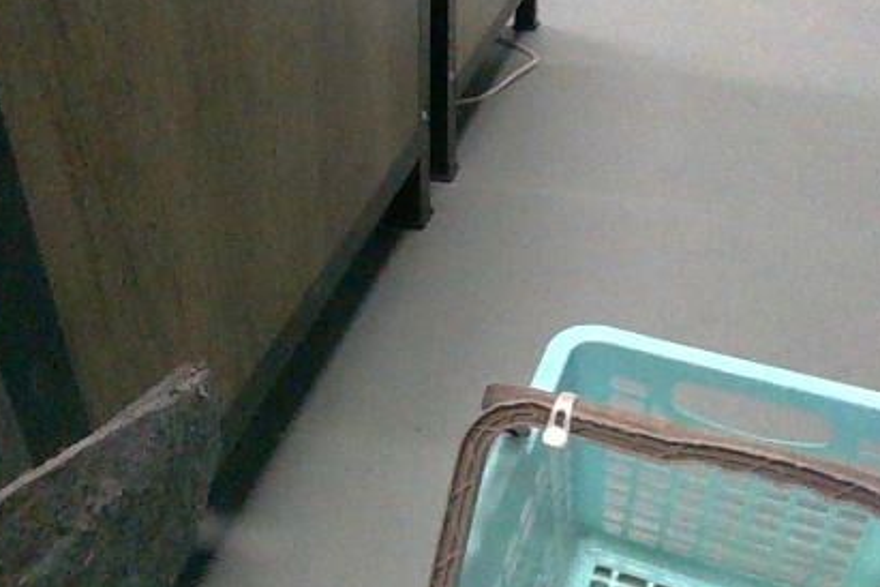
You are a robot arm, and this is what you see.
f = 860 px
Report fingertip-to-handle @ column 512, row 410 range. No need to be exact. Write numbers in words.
twenty-nine centimetres
